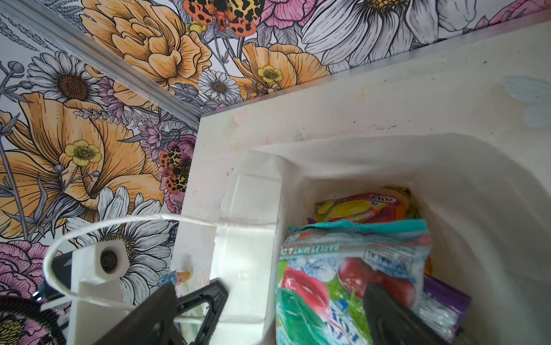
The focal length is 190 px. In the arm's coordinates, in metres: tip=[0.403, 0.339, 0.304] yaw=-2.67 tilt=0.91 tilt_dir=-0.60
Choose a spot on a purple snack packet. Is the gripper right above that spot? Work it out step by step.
Purple snack packet: pixel (444, 303)
Where the gripper would land: (302, 280)
Gap right in the image: about 0.079 m
Gap up in the image: about -0.012 m
Image right, in the arm's axes = (cos(yaw), sin(yaw)) = (cos(-2.67), sin(-2.67)) = (-0.891, -0.454)
Image up, in the arm's axes = (-sin(yaw), cos(yaw)) = (0.454, -0.891)
Move = gap right * image right + gap up * image up = 0.079 * (-0.891, -0.454) + (-0.012) * (0.454, -0.891) = (-0.076, -0.025) m
Target = tip + move = (0.403, 0.339) + (-0.076, -0.025) = (0.327, 0.314) m
Distance to move = sqrt((-0.076)^2 + (-0.025)^2) = 0.080 m
Lined up (within 0.02 m)? 0.080 >= 0.02, so no
